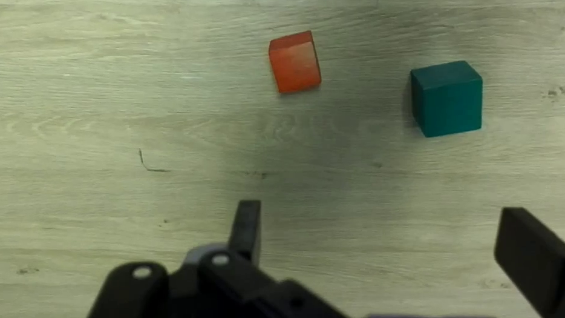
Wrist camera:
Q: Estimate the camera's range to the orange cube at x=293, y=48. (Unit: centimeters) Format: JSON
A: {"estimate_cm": 38.8}
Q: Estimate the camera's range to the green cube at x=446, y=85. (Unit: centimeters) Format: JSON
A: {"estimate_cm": 37.4}
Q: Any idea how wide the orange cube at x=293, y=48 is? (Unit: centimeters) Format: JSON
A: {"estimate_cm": 4.0}
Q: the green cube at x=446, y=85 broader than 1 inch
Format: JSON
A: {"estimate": true}
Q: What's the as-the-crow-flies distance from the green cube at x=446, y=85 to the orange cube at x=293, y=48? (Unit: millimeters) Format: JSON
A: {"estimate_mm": 134}
